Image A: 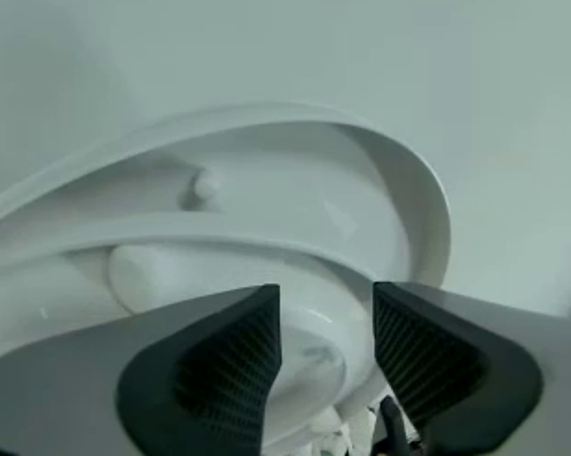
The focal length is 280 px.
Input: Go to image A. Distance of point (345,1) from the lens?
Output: Somewhere near 182 mm.
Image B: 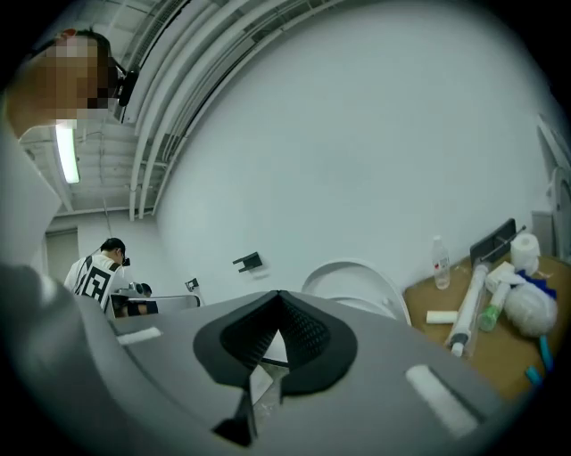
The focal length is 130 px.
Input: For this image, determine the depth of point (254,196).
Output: Roughly 810 mm from the viewpoint.
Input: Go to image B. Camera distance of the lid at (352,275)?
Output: About 377 mm.
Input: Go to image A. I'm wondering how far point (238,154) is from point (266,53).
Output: Somewhere around 90 mm.
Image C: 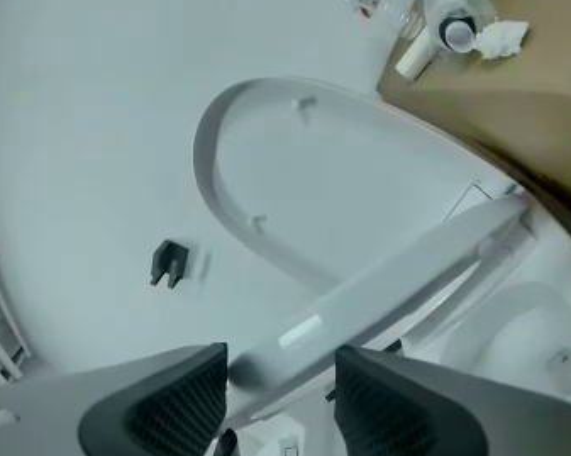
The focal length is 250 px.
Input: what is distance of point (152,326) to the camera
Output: Maybe 1185 mm.
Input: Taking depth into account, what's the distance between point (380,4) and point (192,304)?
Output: About 1179 mm, straight-line.
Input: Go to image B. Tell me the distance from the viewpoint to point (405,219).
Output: Its depth is about 450 mm.
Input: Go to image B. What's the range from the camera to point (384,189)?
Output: Close to 478 mm.
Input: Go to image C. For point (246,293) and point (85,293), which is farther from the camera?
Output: That would be point (85,293).
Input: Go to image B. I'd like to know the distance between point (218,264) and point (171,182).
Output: Close to 1357 mm.
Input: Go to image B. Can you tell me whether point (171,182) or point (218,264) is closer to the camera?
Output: That would be point (218,264).
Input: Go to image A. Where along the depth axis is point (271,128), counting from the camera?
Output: It's 176 mm away.
